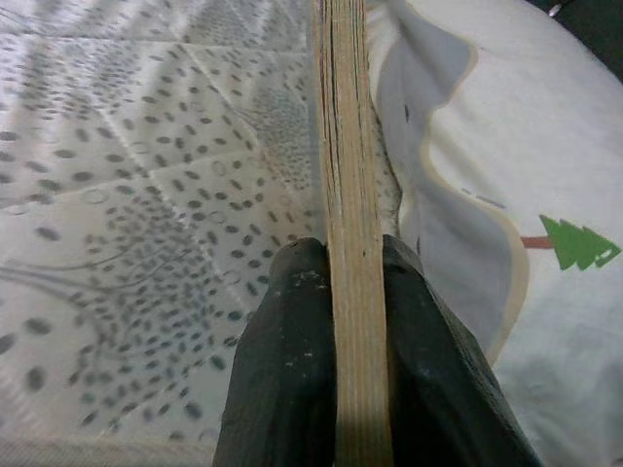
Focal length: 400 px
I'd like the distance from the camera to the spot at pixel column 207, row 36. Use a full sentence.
The camera's distance to the spot at pixel column 207, row 36 comes out to 11.4in.
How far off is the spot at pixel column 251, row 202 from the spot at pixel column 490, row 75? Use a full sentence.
The estimated distance from the spot at pixel column 251, row 202 to the spot at pixel column 490, row 75 is 8.7in.
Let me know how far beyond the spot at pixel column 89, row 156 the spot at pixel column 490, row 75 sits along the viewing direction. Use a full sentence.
The spot at pixel column 490, row 75 sits deeper in the scene than the spot at pixel column 89, row 156, by 4.9in.
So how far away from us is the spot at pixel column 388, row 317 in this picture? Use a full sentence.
As far as I can tell, the spot at pixel column 388, row 317 is 2.5in from the camera.
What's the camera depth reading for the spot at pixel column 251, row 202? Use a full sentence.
The z-distance from the camera to the spot at pixel column 251, row 202 is 9.3in.
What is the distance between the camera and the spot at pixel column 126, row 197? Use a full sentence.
The spot at pixel column 126, row 197 lies at roughly 7.5in from the camera.
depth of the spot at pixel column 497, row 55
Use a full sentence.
In this image, the depth of the spot at pixel column 497, row 55 is roughly 12.7in.
